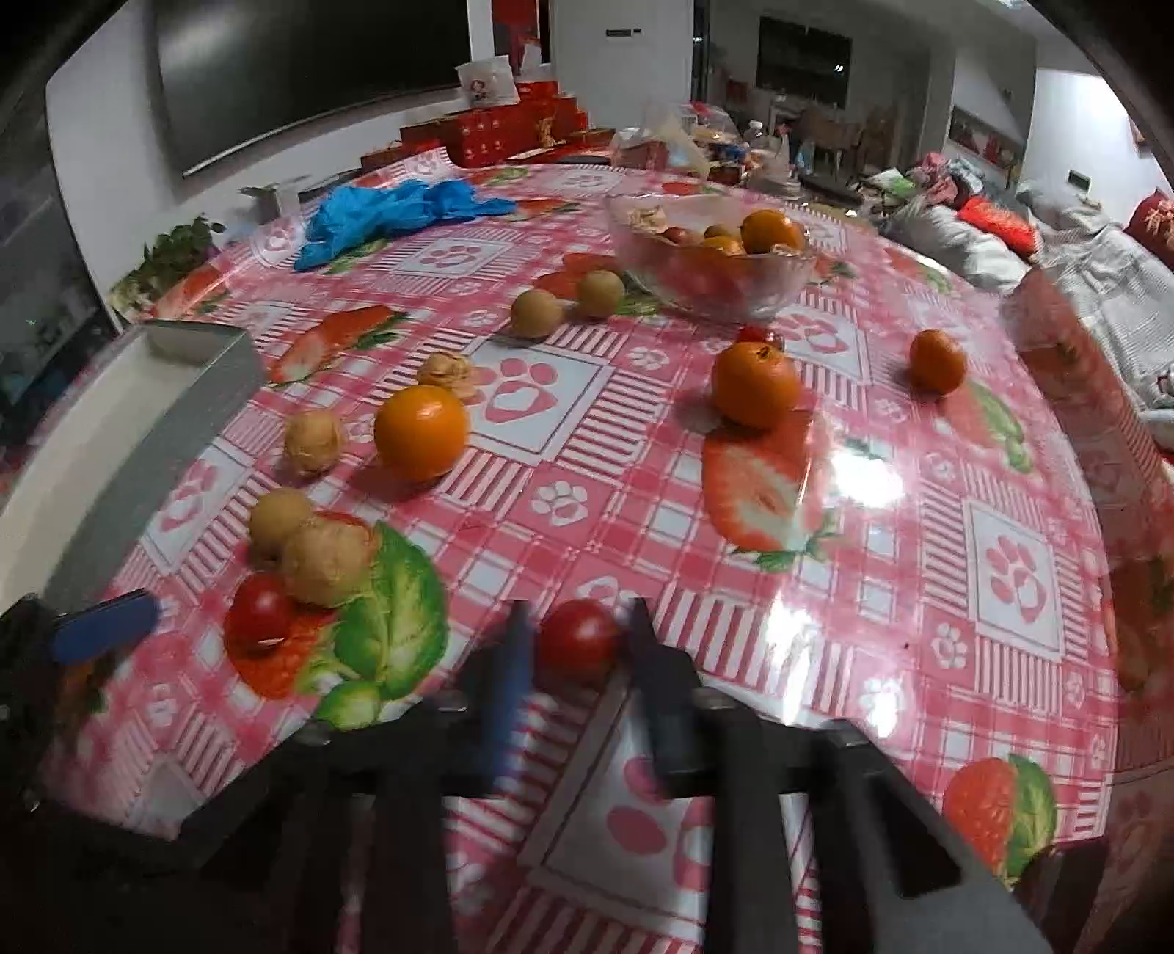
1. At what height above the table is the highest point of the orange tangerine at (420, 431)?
3.2 cm
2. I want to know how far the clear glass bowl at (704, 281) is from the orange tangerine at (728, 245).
4.5 cm
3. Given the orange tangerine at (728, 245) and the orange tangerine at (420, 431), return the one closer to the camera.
The orange tangerine at (420, 431)
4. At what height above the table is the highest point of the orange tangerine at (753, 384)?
3.1 cm
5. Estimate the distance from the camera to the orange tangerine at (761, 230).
21.7 cm
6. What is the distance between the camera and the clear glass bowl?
20.3 cm
